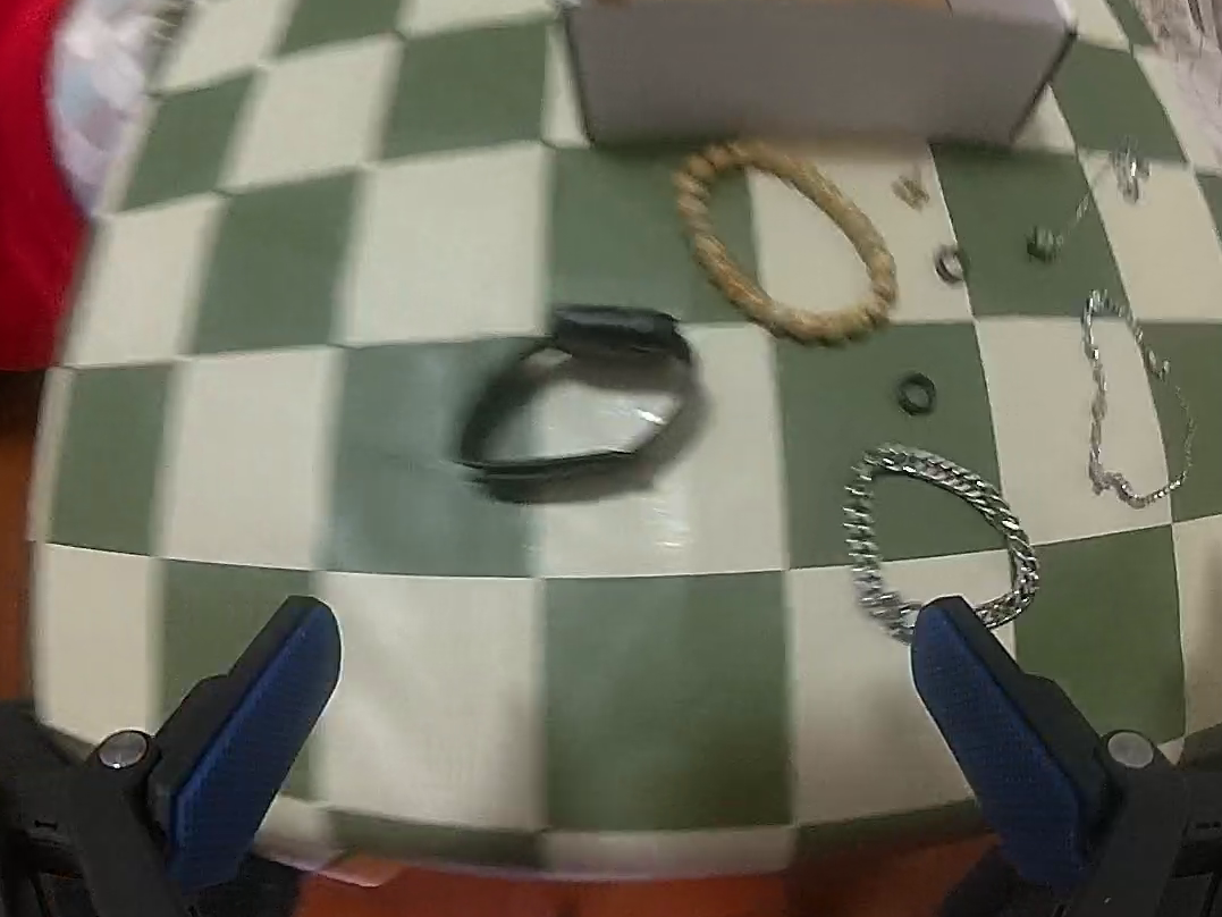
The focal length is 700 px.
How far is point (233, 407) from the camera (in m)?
0.233
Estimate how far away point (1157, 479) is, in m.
0.200
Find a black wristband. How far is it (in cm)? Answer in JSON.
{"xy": [601, 336], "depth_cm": 20.2}
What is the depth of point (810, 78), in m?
0.220
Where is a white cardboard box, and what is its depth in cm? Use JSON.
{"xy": [802, 28], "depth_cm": 19.8}
